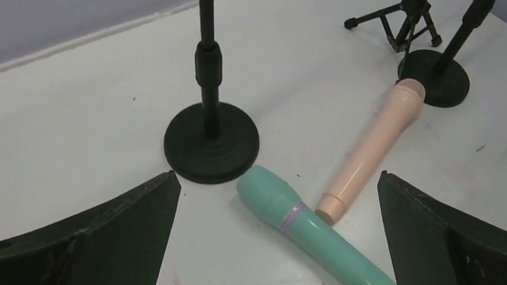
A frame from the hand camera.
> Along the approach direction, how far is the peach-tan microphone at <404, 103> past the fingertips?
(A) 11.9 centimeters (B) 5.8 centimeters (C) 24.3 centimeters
C
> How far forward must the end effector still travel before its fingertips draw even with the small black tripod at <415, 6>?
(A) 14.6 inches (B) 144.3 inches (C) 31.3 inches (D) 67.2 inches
A
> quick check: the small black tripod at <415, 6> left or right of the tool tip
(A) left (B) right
B
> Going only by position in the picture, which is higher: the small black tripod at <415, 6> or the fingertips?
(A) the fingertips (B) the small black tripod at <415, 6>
B
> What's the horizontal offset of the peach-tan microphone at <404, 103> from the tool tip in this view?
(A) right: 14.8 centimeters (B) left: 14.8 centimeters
A
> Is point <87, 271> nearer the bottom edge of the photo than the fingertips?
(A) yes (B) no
A
